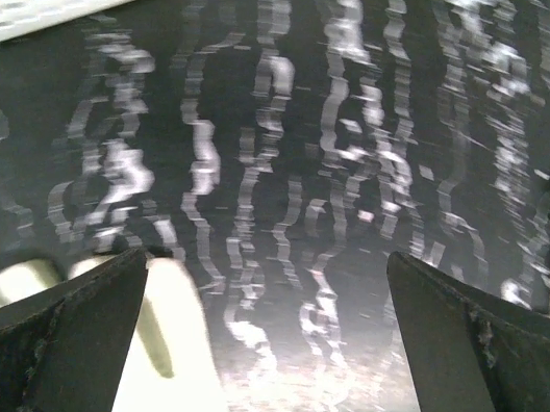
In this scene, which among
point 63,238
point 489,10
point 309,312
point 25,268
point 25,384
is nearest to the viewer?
point 25,384

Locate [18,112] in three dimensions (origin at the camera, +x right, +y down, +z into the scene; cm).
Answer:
(-17.1, -6.2, 26.6)

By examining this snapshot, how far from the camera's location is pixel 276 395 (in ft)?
0.971

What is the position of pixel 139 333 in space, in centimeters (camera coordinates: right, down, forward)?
(-9.0, 8.5, 26.8)

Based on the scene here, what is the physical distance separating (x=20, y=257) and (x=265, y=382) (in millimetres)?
190

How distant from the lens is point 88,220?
10.78 inches

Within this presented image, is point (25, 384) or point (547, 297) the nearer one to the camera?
point (25, 384)

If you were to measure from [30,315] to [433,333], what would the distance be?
9.7 centimetres

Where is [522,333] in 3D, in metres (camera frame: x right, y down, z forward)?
(0.045, 0.023, 0.075)

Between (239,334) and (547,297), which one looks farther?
(547,297)

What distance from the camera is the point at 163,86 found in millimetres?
282

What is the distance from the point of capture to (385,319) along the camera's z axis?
0.310m

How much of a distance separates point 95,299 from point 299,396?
0.234m

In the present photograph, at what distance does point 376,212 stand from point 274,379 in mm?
144

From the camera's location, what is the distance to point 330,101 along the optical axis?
11.93 inches

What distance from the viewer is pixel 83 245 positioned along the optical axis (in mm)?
273

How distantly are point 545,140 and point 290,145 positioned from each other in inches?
8.41

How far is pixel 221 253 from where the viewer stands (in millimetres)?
289

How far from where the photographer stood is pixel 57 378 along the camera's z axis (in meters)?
0.087

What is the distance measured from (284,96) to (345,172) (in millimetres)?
71

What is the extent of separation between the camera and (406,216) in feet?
1.028

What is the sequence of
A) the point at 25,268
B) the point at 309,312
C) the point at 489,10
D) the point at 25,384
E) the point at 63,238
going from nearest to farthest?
the point at 25,384
the point at 25,268
the point at 63,238
the point at 309,312
the point at 489,10

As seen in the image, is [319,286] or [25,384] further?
[319,286]
